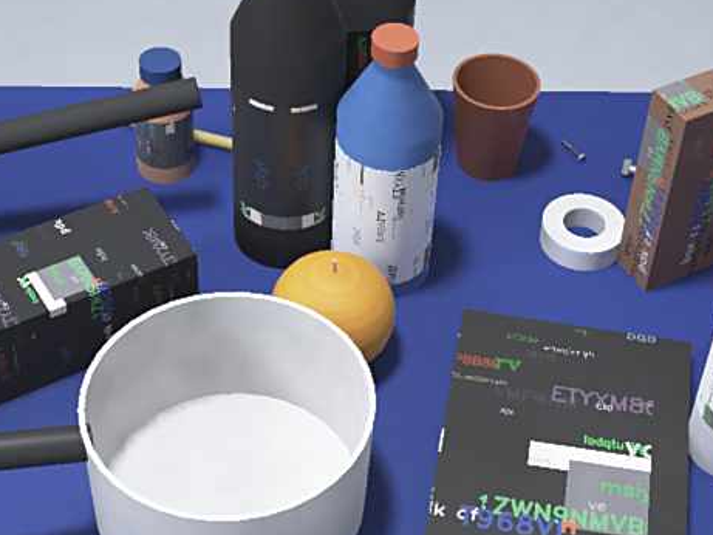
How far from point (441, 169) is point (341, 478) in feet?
1.26

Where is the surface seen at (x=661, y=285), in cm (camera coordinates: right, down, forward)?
(22.1, 1.3, 112.4)

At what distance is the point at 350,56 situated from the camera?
1.08 m

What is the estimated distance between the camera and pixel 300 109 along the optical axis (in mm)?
1017

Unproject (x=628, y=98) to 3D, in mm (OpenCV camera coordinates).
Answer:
(224, -140, 1275)

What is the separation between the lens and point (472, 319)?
1073 mm

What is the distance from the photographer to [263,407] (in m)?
1.03

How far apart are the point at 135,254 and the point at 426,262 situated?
0.21 metres

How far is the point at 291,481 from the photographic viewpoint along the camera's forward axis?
0.99 meters

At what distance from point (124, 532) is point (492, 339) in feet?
0.96

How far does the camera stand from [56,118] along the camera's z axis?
106.5 centimetres

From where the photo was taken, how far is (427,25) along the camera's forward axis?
2765mm

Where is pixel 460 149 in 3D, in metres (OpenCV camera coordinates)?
(0.079, -0.090, 1.188)

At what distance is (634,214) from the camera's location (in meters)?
1.10

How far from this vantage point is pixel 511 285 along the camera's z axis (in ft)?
3.67
